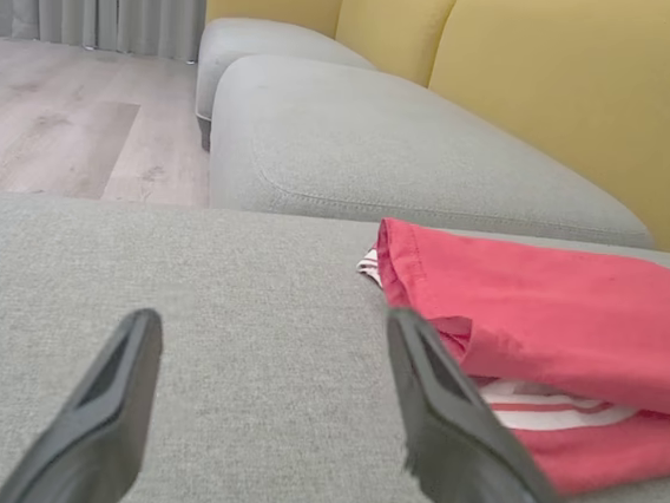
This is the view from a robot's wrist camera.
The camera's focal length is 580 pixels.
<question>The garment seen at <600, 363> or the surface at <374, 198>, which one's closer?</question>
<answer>the garment seen at <600, 363></answer>
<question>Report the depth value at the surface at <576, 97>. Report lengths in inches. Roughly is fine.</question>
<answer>about 42 inches</answer>
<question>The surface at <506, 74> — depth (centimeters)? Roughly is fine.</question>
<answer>about 131 centimeters</answer>
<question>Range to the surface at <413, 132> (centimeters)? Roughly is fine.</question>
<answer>about 88 centimeters</answer>
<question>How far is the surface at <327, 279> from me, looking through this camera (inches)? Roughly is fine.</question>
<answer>about 14 inches</answer>
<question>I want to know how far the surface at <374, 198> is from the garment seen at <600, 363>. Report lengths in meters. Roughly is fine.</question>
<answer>about 0.44 meters</answer>
